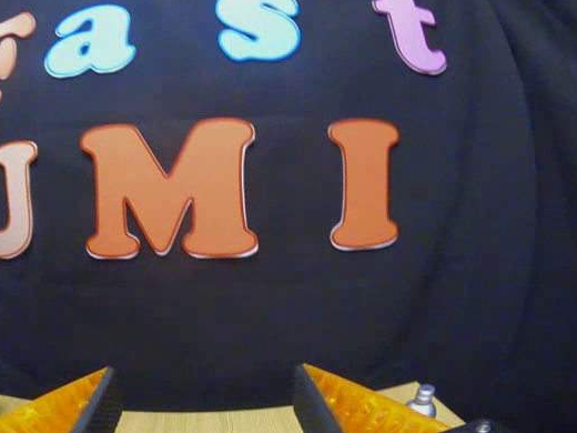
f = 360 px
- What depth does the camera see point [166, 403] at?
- 74.0 cm
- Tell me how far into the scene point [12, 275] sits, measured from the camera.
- 67.0 cm
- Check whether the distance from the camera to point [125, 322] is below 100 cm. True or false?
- true
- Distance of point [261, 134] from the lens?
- 73.1 cm
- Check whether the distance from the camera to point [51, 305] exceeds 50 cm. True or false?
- true
